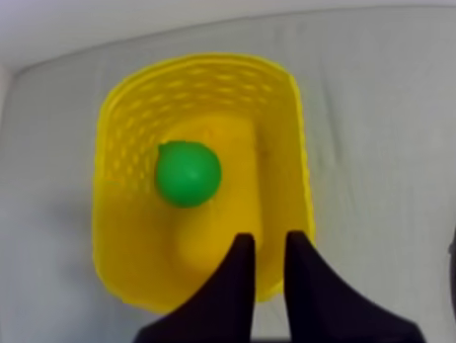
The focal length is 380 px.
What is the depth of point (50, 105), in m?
0.488
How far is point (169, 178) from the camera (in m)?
0.369
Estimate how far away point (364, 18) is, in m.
0.481
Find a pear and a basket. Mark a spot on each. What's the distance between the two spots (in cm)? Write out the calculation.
Pear: pixel (187, 173), depth ≈ 36.7 cm
Basket: pixel (117, 205), depth ≈ 34.1 cm
Offset in the image plane ≈ 6.9 cm
Depth offset = 36.7 - 34.1 = 2.6 cm
Straight-line distance = √(offset in the image plane² + depth offset²) = √(6.9² + 2.6²) = 7.4 cm
